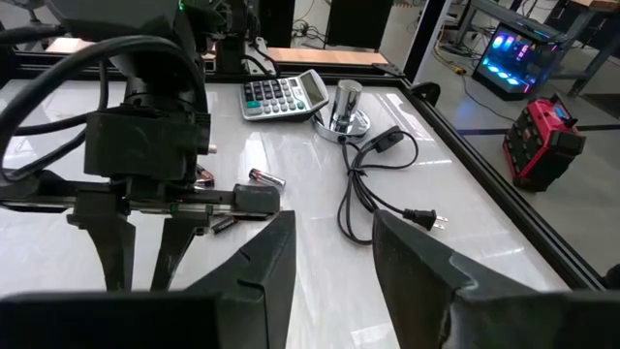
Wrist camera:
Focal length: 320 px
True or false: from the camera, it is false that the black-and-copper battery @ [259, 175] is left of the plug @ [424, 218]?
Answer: False.
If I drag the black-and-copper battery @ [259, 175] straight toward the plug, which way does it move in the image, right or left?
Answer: Right.
